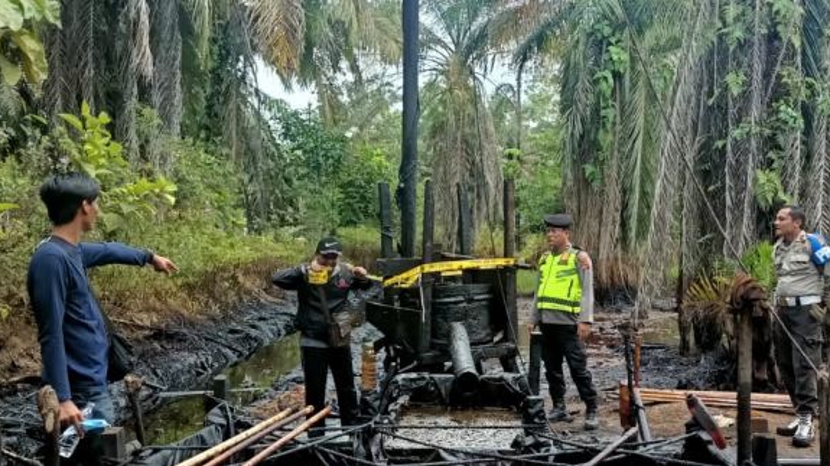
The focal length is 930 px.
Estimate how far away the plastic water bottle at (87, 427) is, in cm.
428.7
